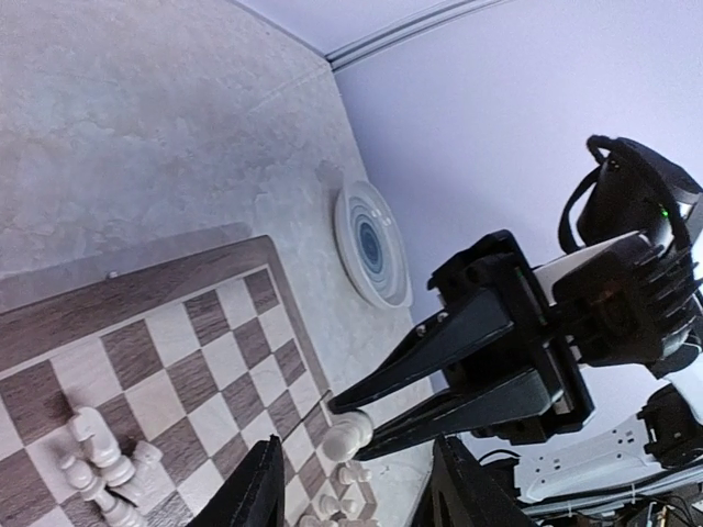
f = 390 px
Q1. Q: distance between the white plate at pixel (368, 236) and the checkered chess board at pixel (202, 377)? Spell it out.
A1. Thirty-seven centimetres.

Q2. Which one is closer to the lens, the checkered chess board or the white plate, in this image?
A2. The checkered chess board.

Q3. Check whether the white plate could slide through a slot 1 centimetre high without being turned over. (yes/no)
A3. No.

